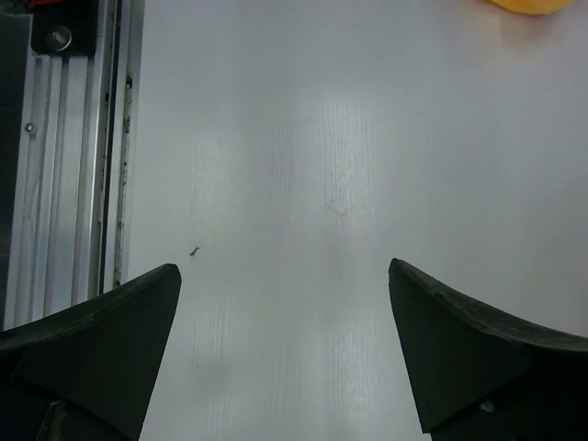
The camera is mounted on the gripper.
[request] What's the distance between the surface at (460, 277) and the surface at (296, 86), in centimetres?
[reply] 26.0 centimetres
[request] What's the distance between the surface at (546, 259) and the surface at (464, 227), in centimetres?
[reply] 8.5 centimetres
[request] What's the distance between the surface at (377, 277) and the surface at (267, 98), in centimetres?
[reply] 22.0 centimetres
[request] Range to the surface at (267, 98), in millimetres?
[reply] 390 millimetres
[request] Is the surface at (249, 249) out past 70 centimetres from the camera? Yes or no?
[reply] No
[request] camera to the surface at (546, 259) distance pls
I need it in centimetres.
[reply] 35.7 centimetres
